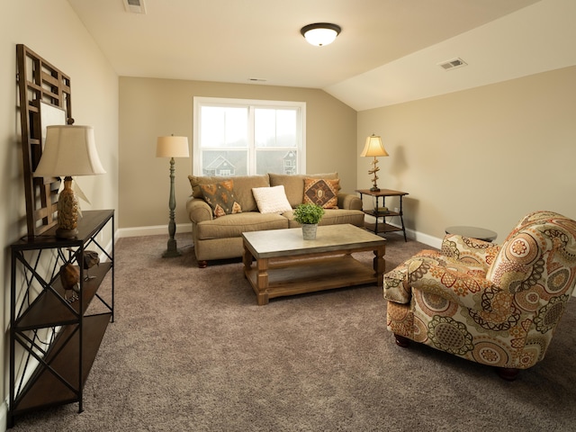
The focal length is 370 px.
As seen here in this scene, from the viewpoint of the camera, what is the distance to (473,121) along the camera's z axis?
411cm

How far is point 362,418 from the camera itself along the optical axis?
1724 millimetres

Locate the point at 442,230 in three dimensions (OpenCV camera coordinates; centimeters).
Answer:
(195, 19, 467)

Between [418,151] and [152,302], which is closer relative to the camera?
[152,302]

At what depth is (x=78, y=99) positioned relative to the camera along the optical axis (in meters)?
3.04

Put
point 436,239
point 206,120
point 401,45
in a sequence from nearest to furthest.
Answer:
1. point 401,45
2. point 436,239
3. point 206,120

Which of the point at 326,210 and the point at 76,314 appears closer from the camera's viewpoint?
the point at 76,314

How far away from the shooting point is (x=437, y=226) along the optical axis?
4742 mm

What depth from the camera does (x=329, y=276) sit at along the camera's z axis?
347cm

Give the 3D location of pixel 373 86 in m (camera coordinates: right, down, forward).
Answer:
(1.21, -1.83, 5.24)

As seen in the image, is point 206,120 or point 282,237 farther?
point 206,120

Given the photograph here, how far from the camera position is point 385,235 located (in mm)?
5469

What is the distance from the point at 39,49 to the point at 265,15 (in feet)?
5.50

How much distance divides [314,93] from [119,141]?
314cm

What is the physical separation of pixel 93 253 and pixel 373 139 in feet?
12.8

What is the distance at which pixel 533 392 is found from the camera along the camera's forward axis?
1.92 meters

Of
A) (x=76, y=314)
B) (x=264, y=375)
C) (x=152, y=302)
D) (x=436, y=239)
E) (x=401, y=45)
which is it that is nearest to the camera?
(x=76, y=314)

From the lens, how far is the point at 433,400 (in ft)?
6.10

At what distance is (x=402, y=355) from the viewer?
2.28 metres

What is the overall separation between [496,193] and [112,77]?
477 cm

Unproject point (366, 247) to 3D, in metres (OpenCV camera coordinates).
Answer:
(0.72, 0.28, 3.37)

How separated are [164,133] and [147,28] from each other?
90.2 inches

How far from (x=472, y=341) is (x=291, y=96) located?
488 centimetres
